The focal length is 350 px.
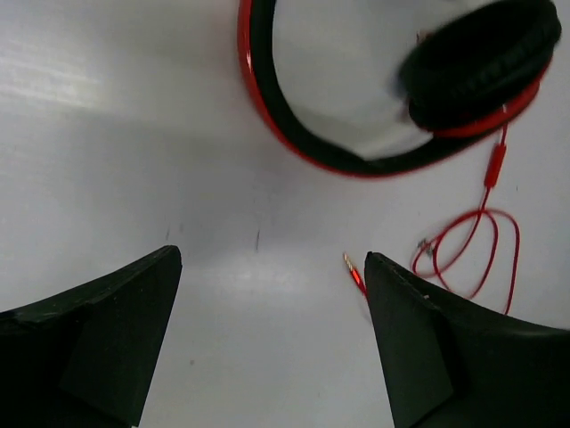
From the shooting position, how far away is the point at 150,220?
0.22 m

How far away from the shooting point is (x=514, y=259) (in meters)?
0.40

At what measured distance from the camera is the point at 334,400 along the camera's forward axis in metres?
0.36

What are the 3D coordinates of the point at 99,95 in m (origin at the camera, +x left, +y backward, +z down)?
(0.101, -0.189, -0.066)

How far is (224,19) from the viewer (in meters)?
0.20

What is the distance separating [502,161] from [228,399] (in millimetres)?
334

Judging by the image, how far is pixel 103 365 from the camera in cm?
9.0

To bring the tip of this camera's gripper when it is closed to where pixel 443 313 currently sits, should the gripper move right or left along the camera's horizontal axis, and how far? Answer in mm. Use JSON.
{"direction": "right", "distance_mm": 42}

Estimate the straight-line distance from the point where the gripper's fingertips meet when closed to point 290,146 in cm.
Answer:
10.1

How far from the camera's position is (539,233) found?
0.40 meters

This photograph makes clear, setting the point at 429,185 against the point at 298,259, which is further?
the point at 429,185

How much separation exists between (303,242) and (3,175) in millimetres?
192

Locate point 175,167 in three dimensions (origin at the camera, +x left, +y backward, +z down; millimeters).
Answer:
(69, -217, -31)

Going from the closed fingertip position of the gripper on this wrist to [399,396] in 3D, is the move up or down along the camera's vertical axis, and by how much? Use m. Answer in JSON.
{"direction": "down", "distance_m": 0.037}

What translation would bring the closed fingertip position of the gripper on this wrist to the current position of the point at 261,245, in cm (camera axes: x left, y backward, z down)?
(1.2, -11.2, 0.4)

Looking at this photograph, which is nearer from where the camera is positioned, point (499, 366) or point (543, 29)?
point (499, 366)

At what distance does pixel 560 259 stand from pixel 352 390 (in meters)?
0.32

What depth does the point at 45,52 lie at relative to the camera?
174 mm

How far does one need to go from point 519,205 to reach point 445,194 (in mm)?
115

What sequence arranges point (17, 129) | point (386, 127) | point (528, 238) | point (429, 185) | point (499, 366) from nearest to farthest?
point (499, 366), point (17, 129), point (386, 127), point (429, 185), point (528, 238)

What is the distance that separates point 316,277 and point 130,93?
0.629 ft

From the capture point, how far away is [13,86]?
0.17 meters

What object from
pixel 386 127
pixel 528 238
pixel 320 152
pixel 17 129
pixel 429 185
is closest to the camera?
pixel 17 129

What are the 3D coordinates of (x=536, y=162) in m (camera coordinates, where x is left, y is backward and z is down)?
(-0.259, -0.357, -0.056)

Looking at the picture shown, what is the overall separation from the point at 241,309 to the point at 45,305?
0.20 meters

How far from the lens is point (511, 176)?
34.9cm
